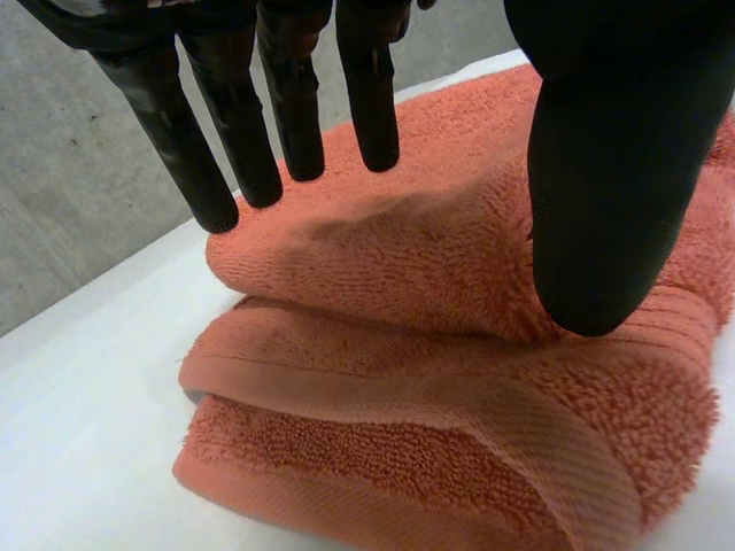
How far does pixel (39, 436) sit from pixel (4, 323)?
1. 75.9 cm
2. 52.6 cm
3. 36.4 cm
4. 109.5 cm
3. 36.4 cm
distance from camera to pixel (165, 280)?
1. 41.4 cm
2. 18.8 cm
1. 41.4 cm
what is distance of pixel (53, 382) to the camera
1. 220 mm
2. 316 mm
2. 316 mm
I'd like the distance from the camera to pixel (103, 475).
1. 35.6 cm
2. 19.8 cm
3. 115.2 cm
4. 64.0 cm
2. 19.8 cm
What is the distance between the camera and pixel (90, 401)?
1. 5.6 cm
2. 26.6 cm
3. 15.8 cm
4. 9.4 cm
2. 26.6 cm
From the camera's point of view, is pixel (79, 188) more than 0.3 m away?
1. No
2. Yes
2. Yes
